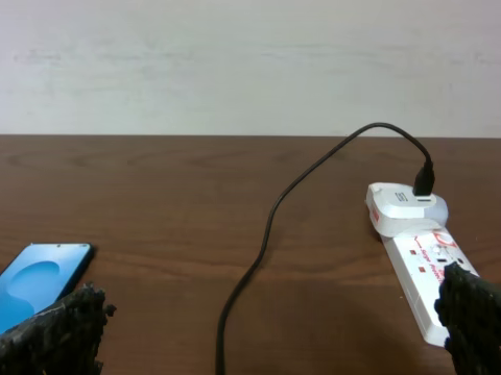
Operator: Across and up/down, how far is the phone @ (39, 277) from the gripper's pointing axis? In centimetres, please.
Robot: To center the phone @ (39, 277) on the tool axis, the gripper moves 21.0 centimetres to the left and 14.1 centimetres down.
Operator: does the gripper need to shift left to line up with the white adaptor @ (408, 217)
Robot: No.
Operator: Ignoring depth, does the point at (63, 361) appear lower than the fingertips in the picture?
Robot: Yes.
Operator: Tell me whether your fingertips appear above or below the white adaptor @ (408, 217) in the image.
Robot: In the image, the fingertips are below the white adaptor @ (408, 217).
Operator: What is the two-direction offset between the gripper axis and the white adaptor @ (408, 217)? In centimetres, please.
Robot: Go 14.4 centimetres to the right and 9.1 centimetres down.
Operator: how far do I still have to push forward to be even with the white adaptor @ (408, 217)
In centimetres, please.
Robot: Around 21.3 centimetres forward.
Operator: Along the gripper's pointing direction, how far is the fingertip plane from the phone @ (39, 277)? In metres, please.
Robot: Still 0.181 metres.
